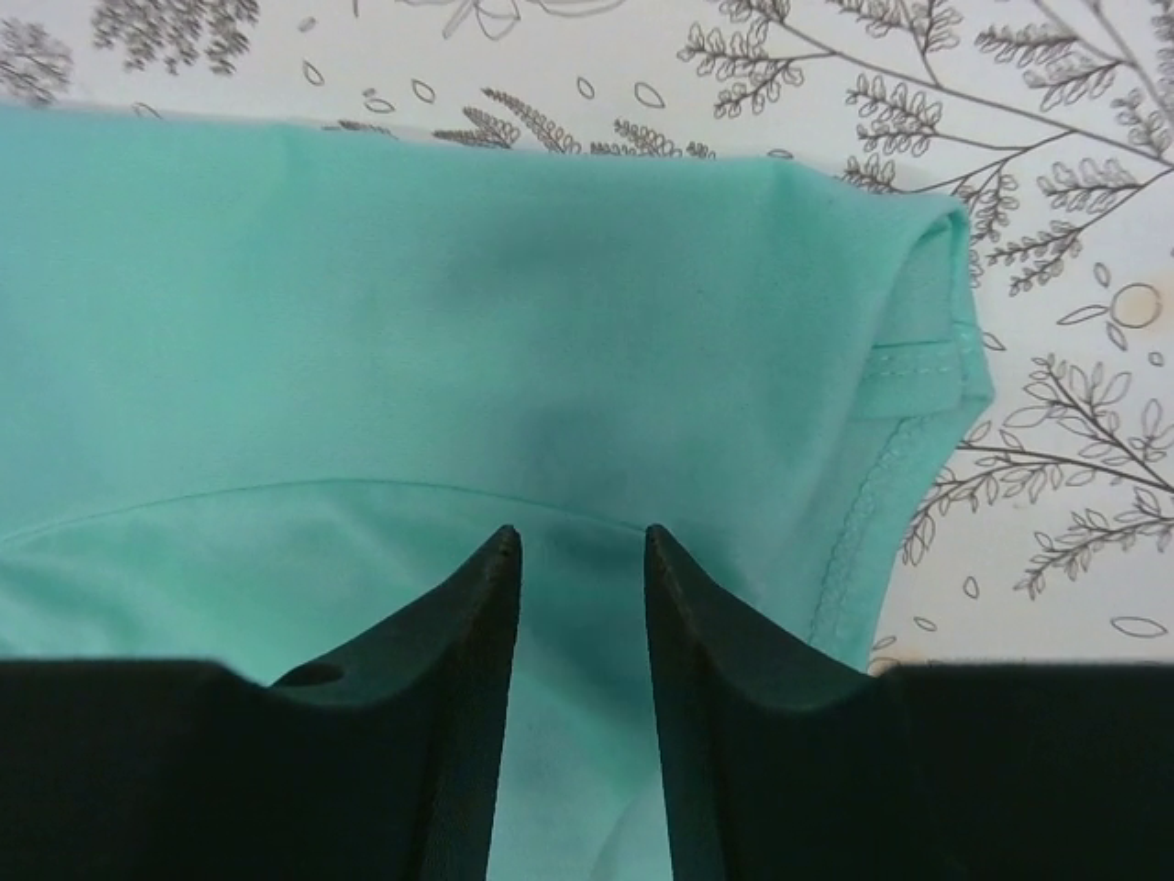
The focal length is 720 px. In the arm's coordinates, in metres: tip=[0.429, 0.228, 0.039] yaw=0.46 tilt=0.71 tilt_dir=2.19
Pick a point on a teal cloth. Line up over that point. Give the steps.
Teal cloth: pixel (303, 358)
Going straight down, the gripper lands at: (590, 522)
Offset right in the picture ≈ -0.065 m
Offset up in the picture ≈ 0.037 m
Picture right, in the arm's axes = (cos(yaw), sin(yaw)) = (cos(0.46), sin(0.46)) = (0.896, 0.444)
Picture up, in the arm's axes = (-sin(yaw), cos(yaw)) = (-0.444, 0.896)
Move = offset right * picture right + offset up * picture up = -0.065 * (0.896, 0.444) + 0.037 * (-0.444, 0.896) = (-0.075, 0.004) m
New position = tip + move = (0.429, 0.228) + (-0.075, 0.004) = (0.354, 0.232) m
Length of the move = sqrt((-0.075)^2 + 0.004^2) = 0.075 m
Lined up already (within 0.02 m)? 0.075 >= 0.02, so no
